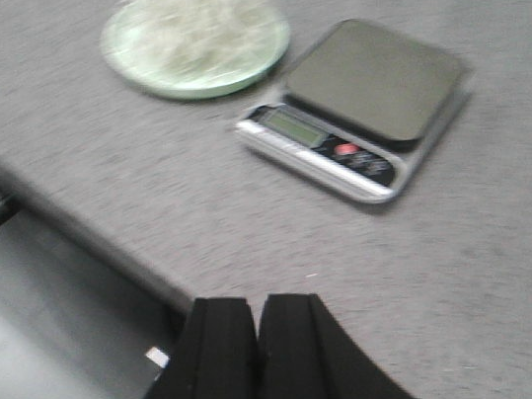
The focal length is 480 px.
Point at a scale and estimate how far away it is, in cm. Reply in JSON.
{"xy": [359, 111], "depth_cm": 41.8}
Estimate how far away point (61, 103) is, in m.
0.466
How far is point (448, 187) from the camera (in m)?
0.414
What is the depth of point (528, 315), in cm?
34.0
